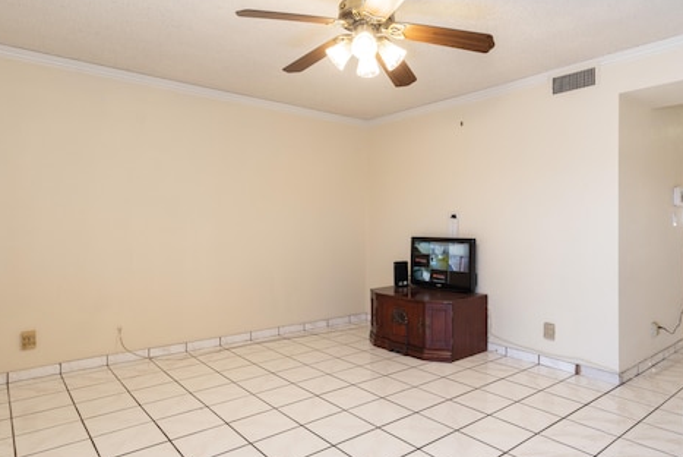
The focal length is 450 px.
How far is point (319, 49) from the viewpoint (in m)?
2.54

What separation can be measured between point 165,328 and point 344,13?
3.24 meters

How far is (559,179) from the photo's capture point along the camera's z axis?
3590 millimetres

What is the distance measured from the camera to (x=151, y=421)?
2.87 metres

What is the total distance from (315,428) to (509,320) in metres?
2.19

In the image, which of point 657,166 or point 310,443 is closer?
point 310,443

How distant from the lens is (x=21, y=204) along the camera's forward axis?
12.0 feet

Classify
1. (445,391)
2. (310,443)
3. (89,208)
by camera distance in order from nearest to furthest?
(310,443), (445,391), (89,208)

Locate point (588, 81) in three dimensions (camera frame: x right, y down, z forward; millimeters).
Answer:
(1941, -1154, 3339)

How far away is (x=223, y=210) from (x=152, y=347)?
1410 millimetres

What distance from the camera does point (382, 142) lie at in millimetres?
5454

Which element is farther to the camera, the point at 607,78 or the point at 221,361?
the point at 221,361

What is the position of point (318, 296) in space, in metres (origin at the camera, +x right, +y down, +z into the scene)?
(-0.25, 0.79, 5.26)

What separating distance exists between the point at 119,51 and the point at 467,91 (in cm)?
296

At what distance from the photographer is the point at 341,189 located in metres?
5.46

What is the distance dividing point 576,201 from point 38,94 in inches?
171

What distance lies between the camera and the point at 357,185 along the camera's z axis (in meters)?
5.60

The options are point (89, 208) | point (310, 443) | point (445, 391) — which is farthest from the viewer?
point (89, 208)

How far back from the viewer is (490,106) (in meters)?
4.13

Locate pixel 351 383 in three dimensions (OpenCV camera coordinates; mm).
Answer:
(90, 1177, 3437)

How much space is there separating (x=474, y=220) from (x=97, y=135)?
3.44 m

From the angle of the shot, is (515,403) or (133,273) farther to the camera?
(133,273)

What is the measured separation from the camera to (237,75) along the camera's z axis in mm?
4011
